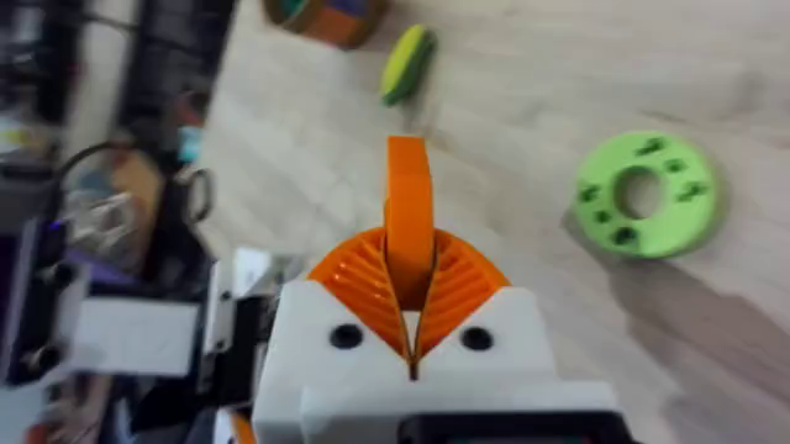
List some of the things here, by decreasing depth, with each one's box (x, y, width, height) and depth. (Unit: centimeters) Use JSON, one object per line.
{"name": "black scissors", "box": [183, 169, 32, 55], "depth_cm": 87.6}
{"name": "yellow and green toy", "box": [381, 25, 56, 81], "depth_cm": 47.6}
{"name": "green ring", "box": [574, 131, 147, 127], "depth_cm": 28.7}

